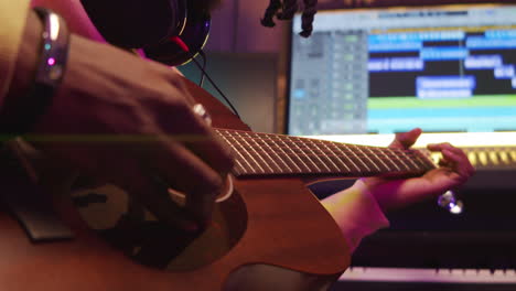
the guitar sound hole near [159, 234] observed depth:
0.514 meters
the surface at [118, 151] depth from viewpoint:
0.435 meters
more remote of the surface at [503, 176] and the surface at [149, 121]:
The surface at [503, 176]
